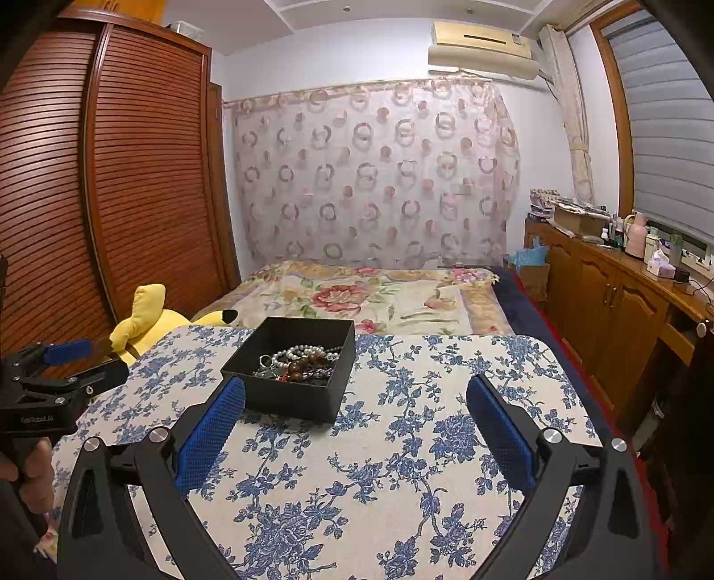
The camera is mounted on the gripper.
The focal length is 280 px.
Depth of pixel (419,312) from the viewer? In inches, please. Format: JSON

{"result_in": 42.4}

Is pixel (409,102) further away from the camera than pixel (591,297)? Format: JSON

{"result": true}

Please determine whether pixel (375,428) is closer to the camera than pixel (508,453). Format: JSON

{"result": false}

What is the direct line distance between pixel (508,453) and pixel (375,428)? In inches, please. Format: JSON

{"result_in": 8.5}

